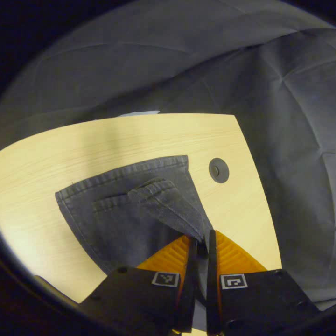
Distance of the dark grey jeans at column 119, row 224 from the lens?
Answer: 19.6 cm
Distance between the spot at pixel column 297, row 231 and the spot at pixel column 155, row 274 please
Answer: 65.6 cm
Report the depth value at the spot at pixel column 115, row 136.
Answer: 24.6 cm
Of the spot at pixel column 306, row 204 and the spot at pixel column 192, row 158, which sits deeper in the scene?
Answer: The spot at pixel column 306, row 204
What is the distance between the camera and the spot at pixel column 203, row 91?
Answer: 84.5 cm
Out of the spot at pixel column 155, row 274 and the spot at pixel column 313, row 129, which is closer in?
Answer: The spot at pixel column 155, row 274
